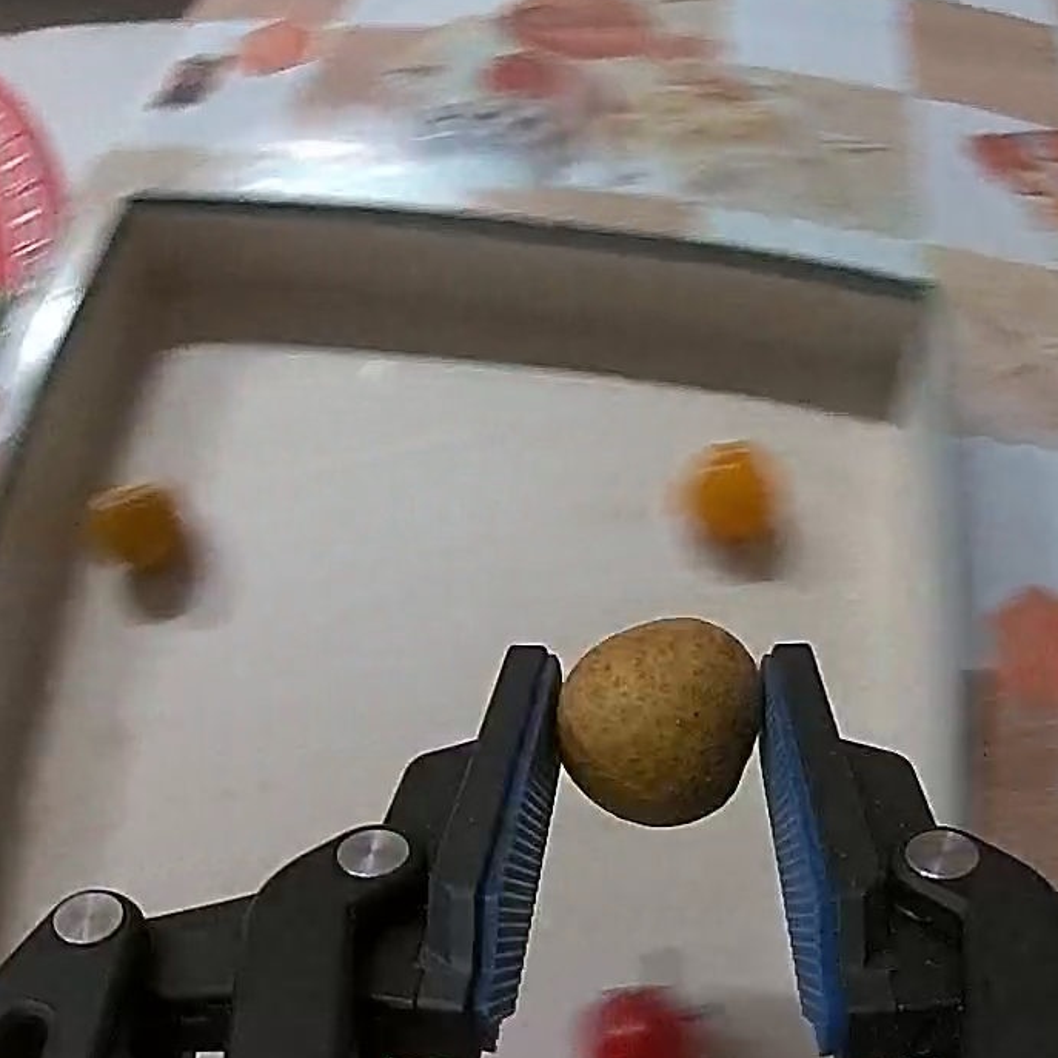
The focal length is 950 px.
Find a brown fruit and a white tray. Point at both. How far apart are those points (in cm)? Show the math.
Brown fruit: pixel (664, 707), depth ≈ 10.9 cm
White tray: pixel (424, 436), depth ≈ 22.7 cm
Offset in the image plane ≈ 6.6 cm
Depth offset = 22.7 − 10.9 = 11.8 cm
Straight-line distance = √(offset in the image plane² + depth offset²) = √(6.6² + 11.8²) = 13.5 cm
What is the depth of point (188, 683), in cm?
19.1
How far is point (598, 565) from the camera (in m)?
0.214
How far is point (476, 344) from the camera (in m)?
0.240
